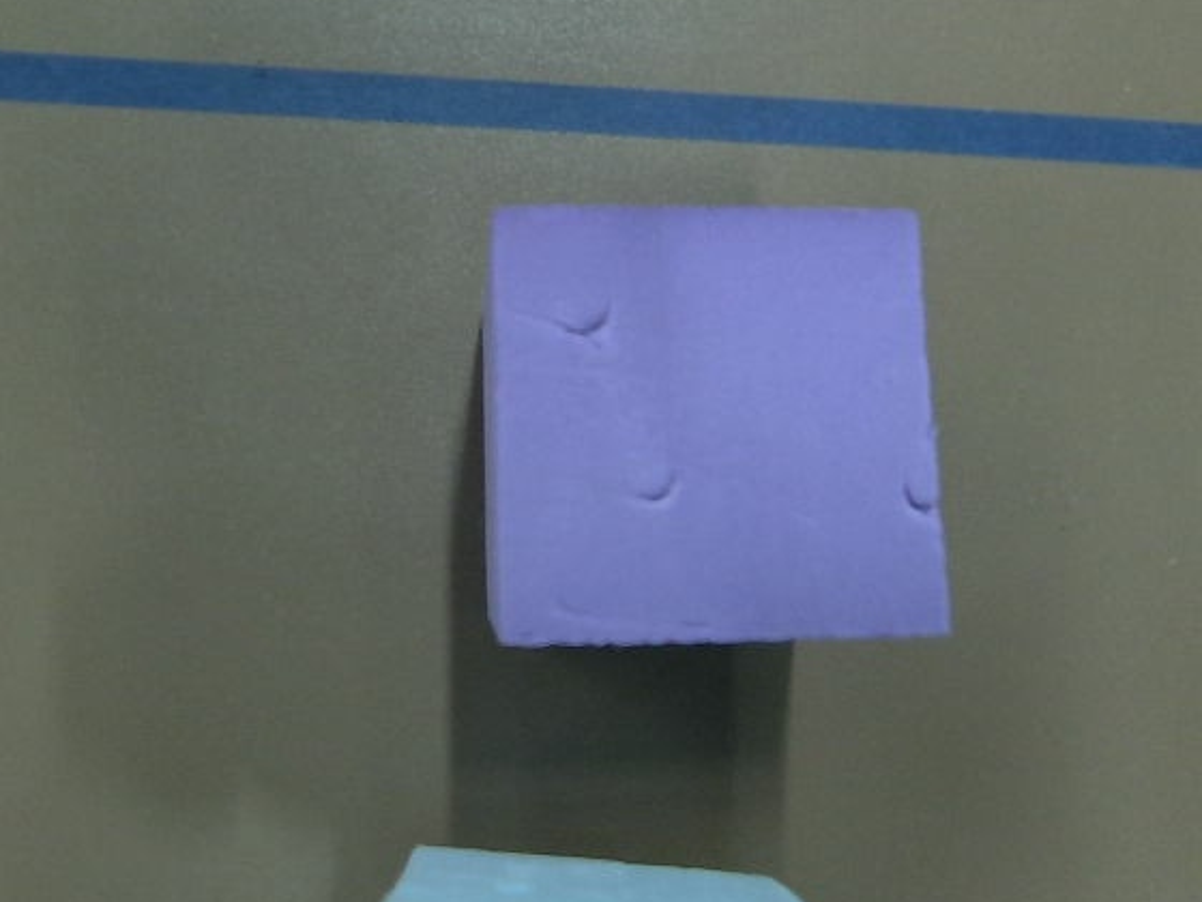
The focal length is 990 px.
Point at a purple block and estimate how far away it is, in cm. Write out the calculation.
Pixel: (717, 424)
Edges: (486, 427), (932, 420)
Apparent size = √((932 - 486)² + (427 - 420)²) = 446 px
True size ≈ 6.2 cm
Distance = focal length · true size / apparent size = 990 · 6.2 / 446 = 13.8 cm
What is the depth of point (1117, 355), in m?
0.206
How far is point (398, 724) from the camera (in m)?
0.187
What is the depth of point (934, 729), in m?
0.194
